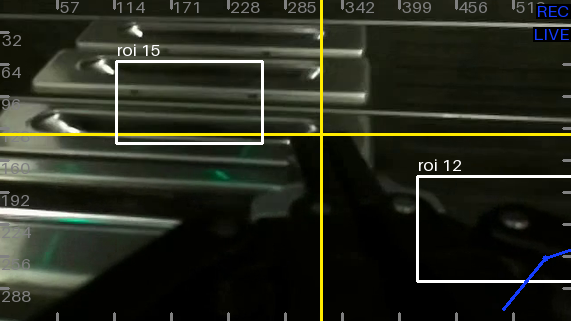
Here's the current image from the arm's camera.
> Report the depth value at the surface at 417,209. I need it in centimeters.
~13.1 cm
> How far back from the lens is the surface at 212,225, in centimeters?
~12.2 cm
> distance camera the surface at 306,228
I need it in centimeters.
~12.0 cm
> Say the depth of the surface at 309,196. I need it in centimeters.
~13.8 cm
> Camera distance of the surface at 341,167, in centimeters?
~15.7 cm
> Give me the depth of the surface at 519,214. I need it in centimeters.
~12.8 cm
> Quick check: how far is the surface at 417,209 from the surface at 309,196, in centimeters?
~2.2 cm
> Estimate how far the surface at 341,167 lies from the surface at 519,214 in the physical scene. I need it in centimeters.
~4.4 cm
